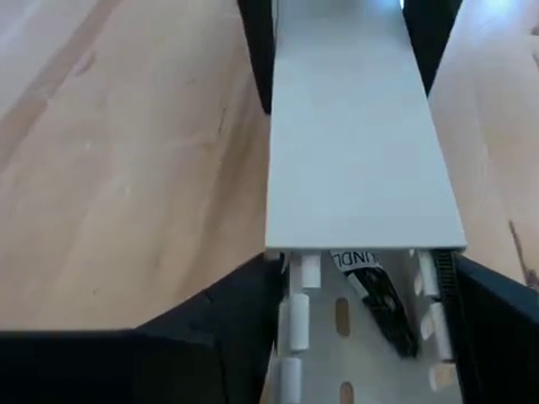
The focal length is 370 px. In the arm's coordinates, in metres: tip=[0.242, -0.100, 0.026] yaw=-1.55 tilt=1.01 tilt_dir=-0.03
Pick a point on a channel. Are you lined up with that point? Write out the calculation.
Channel: pixel (358, 168)
Going straight down, the gripper lands at: (349, 269)
Offset right in the picture ≈ 0.000 m
Offset up in the picture ≈ 0.017 m
Picture right, in the arm's axes = (cos(yaw), sin(yaw)) = (cos(-1.55), sin(-1.55)) = (0.021, -1.000)
Picture up, in the arm's axes = (-sin(yaw), cos(yaw)) = (1.000, 0.021)
Move = offset right × picture right + offset up × picture up = 0.000 × (0.021, -1.000) + 0.017 × (1.000, 0.021) = (0.017, 0.000) m
New position = tip + move = (0.242, -0.100) + (0.017, 0.000) = (0.259, -0.100) m
Length of the move = √(0.017² + 0.000²) = 0.017 m
Lined up (within 0.02 m)? 0.017 < 0.02, so yes
